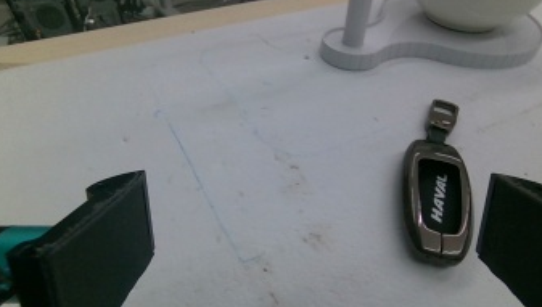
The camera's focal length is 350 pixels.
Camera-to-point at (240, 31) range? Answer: Depth: 374 mm.
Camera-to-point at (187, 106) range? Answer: Depth: 279 mm.
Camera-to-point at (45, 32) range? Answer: Depth: 1295 mm.
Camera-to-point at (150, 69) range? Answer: Depth: 316 mm.
